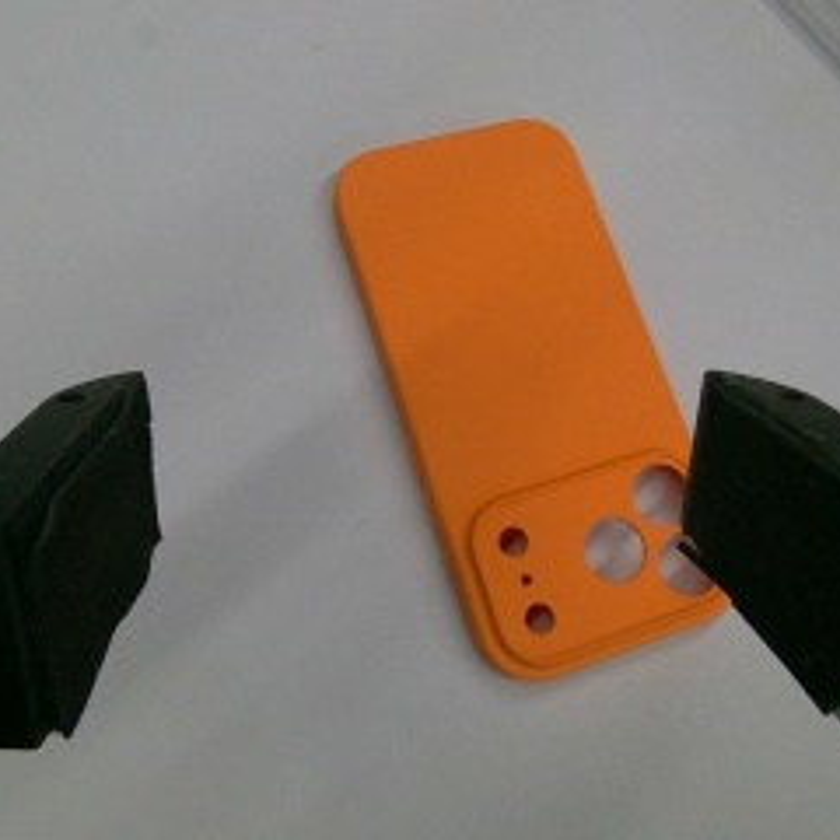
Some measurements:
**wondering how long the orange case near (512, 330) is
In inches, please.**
5.9 inches.

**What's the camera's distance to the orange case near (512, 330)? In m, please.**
0.210 metres.

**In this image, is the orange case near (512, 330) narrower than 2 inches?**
No.

